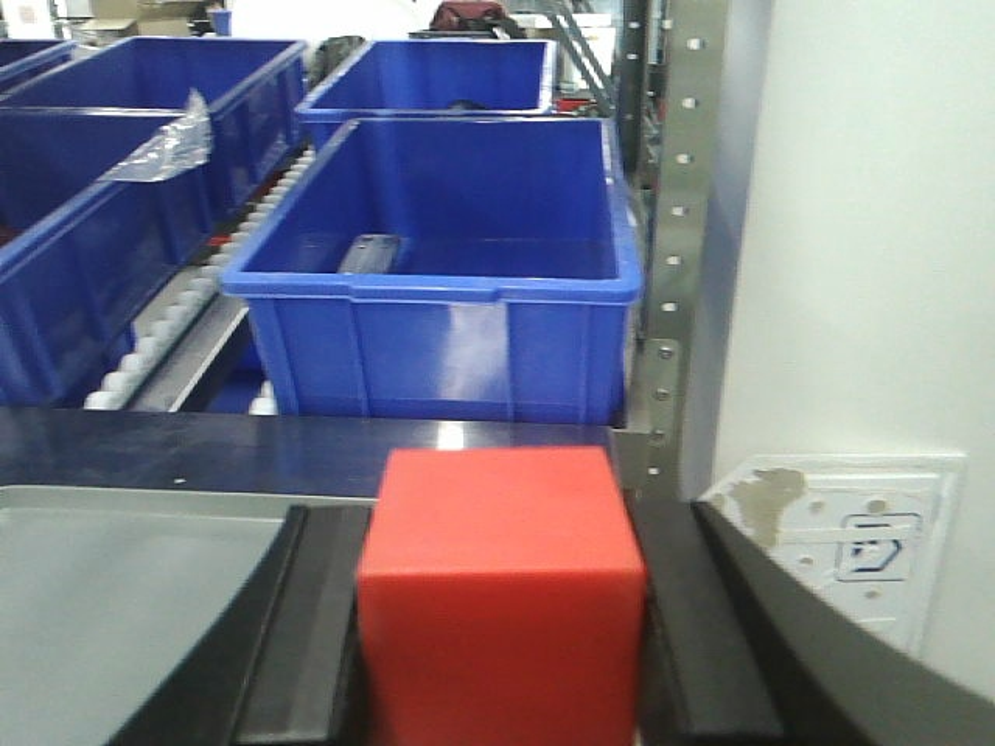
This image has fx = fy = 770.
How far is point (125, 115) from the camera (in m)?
1.041
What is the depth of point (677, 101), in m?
0.718
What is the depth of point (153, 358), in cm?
84.7
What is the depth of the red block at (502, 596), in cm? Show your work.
Real span ≈ 3.2 cm
Edges: (356, 596), (645, 596)
Span in pixels = 645 - 356 = 289 px
Distance = focal length * real span / span in pixels = 770 * 3.2 / 289 = 8.5 cm
